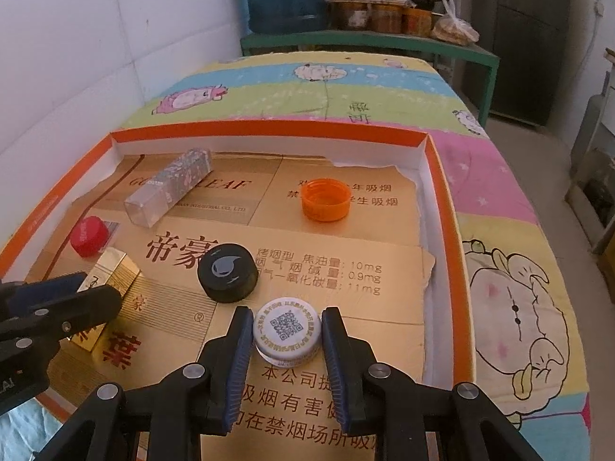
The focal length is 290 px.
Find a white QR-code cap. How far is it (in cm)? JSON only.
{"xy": [288, 326], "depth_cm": 11.7}
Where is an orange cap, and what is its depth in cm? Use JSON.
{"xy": [324, 196], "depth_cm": 17.7}
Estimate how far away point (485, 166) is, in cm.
21.4
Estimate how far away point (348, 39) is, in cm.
69.0
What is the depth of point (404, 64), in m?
0.452
